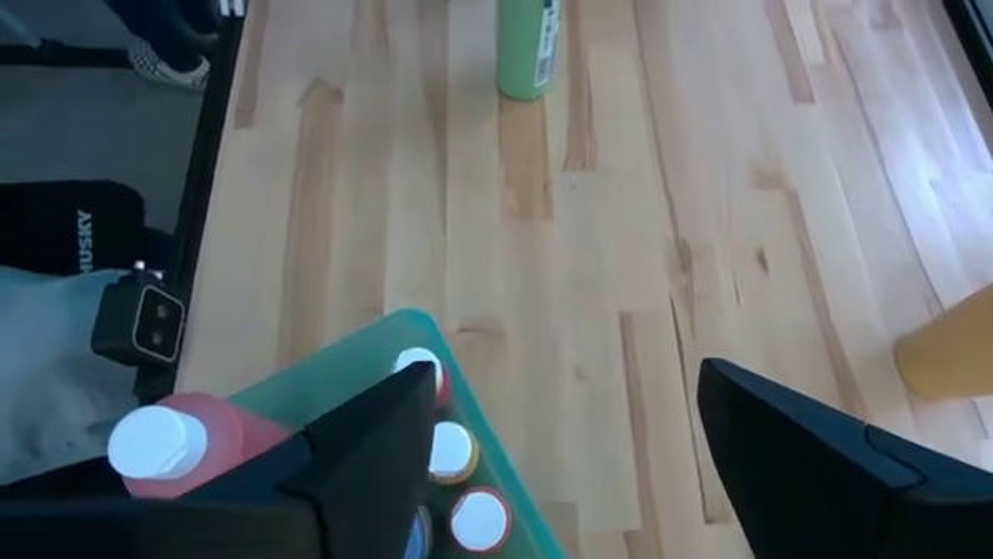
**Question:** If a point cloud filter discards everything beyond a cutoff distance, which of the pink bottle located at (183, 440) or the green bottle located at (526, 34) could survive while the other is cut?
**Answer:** the pink bottle

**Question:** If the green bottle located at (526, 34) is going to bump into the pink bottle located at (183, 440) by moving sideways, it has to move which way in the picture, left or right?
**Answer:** left

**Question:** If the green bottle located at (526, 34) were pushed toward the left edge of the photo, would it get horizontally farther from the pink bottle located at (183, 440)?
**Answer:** no

